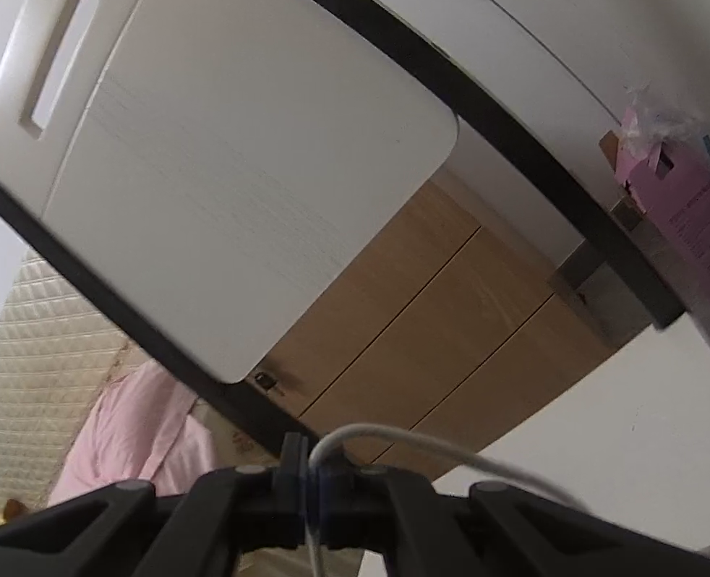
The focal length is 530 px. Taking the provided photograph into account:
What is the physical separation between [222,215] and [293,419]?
0.665 ft

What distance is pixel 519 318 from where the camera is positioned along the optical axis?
2.381ft

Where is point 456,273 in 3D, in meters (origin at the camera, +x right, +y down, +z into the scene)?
(0.134, -0.020, 0.706)

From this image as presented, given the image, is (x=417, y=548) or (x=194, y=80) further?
(x=194, y=80)

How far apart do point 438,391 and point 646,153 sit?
0.458 meters

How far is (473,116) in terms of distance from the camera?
11.98 inches

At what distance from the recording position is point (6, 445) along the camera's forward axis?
132.4 centimetres

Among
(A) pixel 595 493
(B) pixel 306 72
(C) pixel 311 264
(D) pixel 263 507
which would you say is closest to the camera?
(D) pixel 263 507

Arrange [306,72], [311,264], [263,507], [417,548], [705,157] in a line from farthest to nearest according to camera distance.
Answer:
1. [705,157]
2. [311,264]
3. [306,72]
4. [263,507]
5. [417,548]

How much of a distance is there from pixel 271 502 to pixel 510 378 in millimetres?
719

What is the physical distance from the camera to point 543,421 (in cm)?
37.7

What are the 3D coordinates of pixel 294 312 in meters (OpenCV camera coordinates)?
(-0.045, 0.018, 0.404)

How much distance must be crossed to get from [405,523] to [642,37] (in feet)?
2.224

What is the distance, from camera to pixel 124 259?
42.1 centimetres

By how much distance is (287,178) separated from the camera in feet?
1.171

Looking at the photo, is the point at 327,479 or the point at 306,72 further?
the point at 306,72

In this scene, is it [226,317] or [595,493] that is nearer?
[595,493]

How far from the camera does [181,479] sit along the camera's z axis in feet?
2.379

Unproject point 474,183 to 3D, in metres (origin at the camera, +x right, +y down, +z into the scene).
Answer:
(0.257, -0.225, 1.124)

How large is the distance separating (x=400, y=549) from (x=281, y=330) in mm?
346

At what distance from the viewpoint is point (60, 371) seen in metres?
1.180

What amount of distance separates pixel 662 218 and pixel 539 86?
462mm

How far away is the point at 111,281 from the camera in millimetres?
436
